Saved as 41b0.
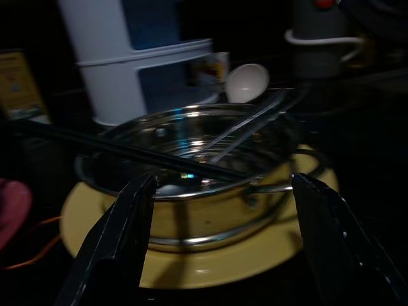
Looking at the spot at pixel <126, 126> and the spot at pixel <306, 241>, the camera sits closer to the spot at pixel <306, 241>.
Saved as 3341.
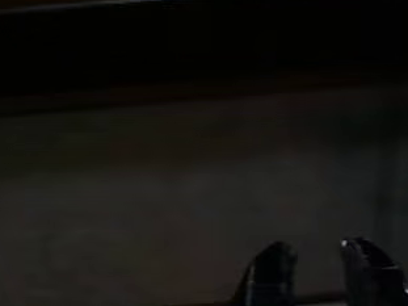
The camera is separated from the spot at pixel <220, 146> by 33.5 centimeters.
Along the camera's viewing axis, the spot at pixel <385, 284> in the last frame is 8.5 centimeters out.
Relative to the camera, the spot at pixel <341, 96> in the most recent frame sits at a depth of 31.1 centimeters.
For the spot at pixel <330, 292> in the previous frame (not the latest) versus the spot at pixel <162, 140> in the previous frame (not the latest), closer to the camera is the spot at pixel <330, 292> in the previous frame (not the latest).
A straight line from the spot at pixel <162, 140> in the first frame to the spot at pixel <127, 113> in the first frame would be 17.3 centimeters long.
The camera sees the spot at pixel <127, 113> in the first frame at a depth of 41.2 centimeters.
